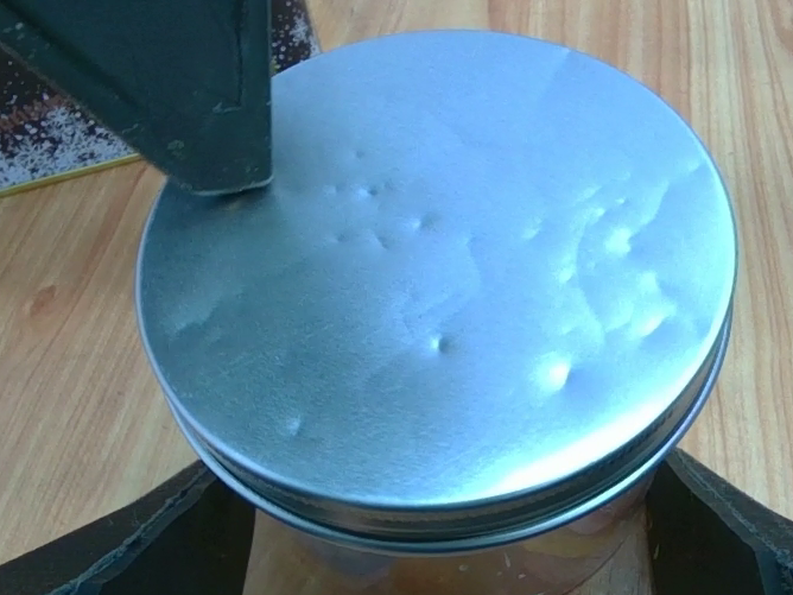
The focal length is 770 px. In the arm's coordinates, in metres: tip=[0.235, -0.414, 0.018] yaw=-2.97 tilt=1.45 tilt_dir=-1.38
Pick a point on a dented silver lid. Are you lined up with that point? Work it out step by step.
Dented silver lid: at (435, 277)
Spot straight below the gripper: (452, 471)
Offset right in the picture ≈ 0.006 m (as if seen from straight overhead; perspective puts the point's pixel left of the landing spot)
Offset up in the picture ≈ -0.001 m
Picture right, in the arm's axes = (cos(yaw), sin(yaw)) = (cos(-2.97), sin(-2.97)) = (-0.985, -0.171)
Picture up, in the arm's axes = (-sin(yaw), cos(yaw)) = (0.171, -0.985)
Move = offset right × picture right + offset up × picture up = 0.006 × (-0.985, -0.171) + (-0.001) × (0.171, -0.985) = (-0.006, 0.000) m
New position = tip + move = (0.235, -0.414) + (-0.006, 0.000) = (0.229, -0.414) m
Length of the move = √((-0.006)² + 0.000²) = 0.006 m
Lined up (within 0.02 m)? 0.006 < 0.02, so yes
